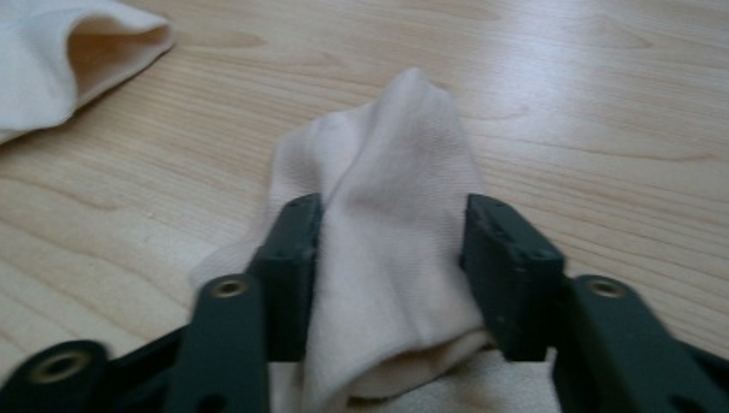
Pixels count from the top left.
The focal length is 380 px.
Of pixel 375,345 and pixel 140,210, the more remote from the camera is pixel 140,210.
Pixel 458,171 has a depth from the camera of 4.0 inches.
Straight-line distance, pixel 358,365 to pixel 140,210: 3.7 inches.
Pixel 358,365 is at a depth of 2.7 inches.
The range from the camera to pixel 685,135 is 5.5 inches.
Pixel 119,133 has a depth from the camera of 5.4 inches.
